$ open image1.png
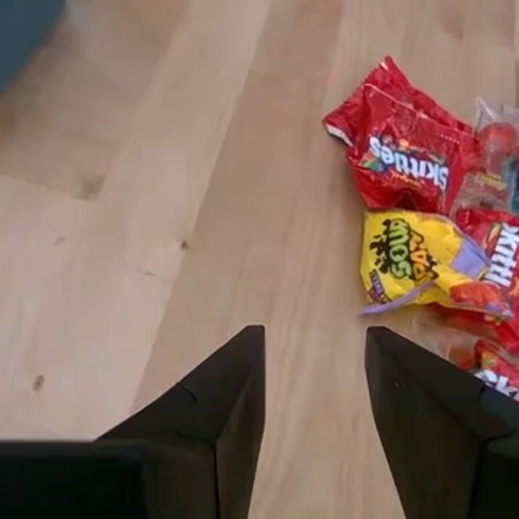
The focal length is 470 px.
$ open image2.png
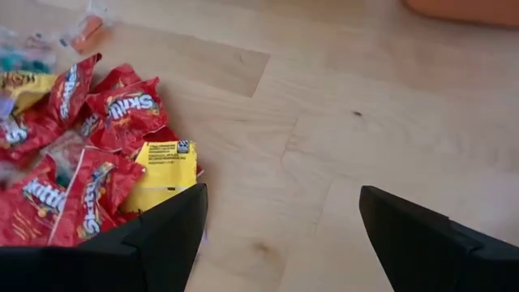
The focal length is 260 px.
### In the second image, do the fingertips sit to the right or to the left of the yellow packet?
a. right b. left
a

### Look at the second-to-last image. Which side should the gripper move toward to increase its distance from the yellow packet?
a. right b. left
b

